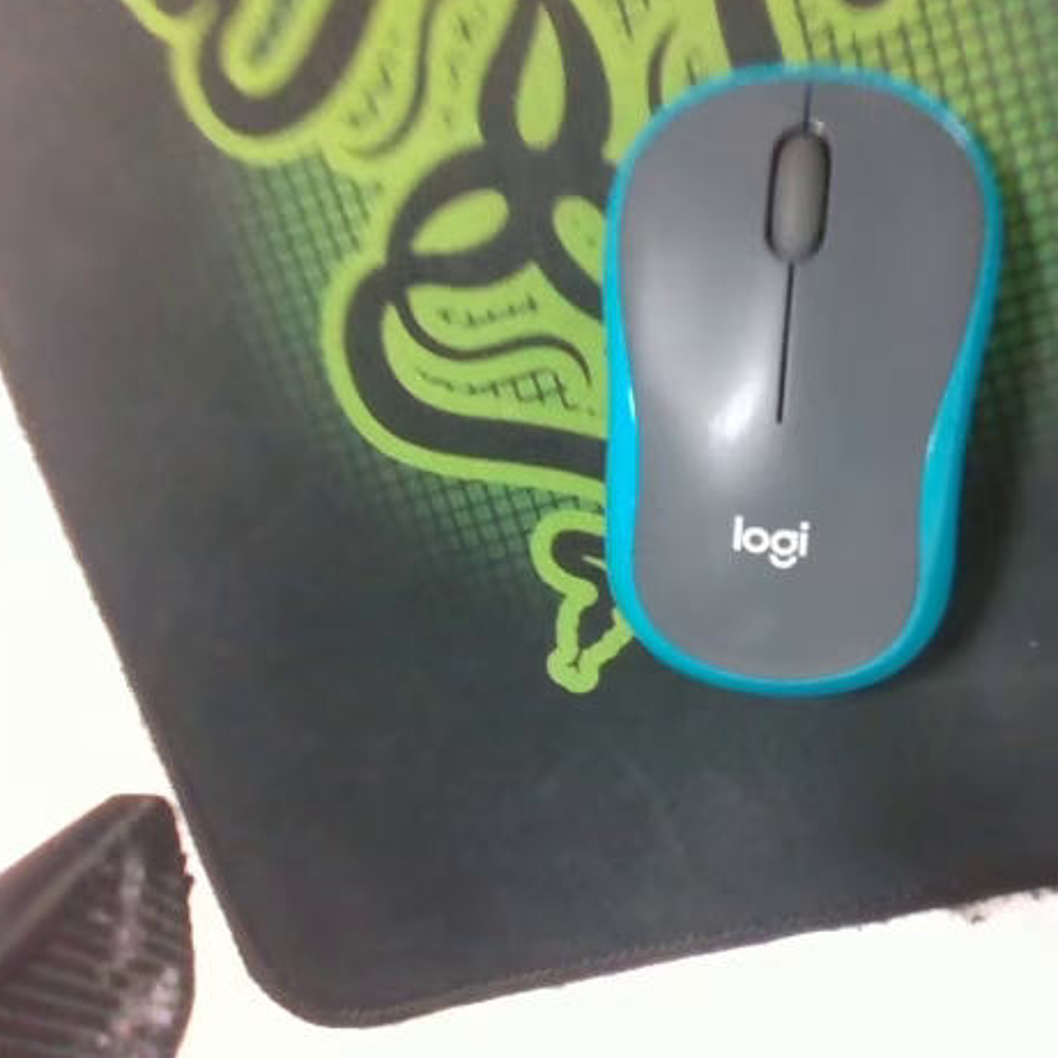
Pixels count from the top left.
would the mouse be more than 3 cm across Yes
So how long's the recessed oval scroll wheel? 2.0 cm
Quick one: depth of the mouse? 19.8 cm
